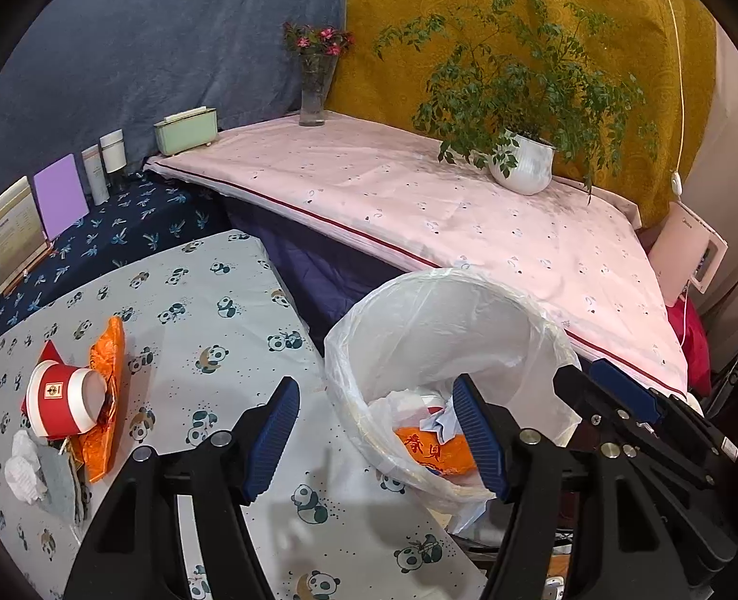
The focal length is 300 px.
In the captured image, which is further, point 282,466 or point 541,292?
point 541,292

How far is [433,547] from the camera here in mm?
153

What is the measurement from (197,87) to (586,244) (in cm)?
118.4

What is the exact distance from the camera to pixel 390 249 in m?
0.381

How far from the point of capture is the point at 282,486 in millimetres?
182

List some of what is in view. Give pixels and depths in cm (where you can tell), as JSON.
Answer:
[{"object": "lined bin", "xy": [449, 297], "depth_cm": 35.3}, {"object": "orange wrapper", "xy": [435, 452], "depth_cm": 34.4}, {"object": "orange packet", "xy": [104, 382]}, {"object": "tabletop", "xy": [220, 297], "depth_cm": 31.9}, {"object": "red paper cup", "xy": [67, 405]}]

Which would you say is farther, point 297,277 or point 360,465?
point 297,277

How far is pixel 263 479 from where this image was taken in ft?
0.238

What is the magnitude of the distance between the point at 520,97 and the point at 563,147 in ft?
0.754

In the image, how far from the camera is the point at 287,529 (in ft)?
0.518

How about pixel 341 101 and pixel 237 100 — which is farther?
pixel 341 101

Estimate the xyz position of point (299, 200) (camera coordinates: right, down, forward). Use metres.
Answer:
(-0.108, -0.154, 0.431)

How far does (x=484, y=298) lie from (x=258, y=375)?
268mm

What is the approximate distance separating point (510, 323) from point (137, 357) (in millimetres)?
435

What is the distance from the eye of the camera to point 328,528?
0.533 feet

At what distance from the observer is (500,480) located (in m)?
0.064

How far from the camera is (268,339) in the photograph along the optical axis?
0.284 meters

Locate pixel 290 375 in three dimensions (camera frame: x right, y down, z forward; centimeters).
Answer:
(-7.2, 6.8, 25.6)
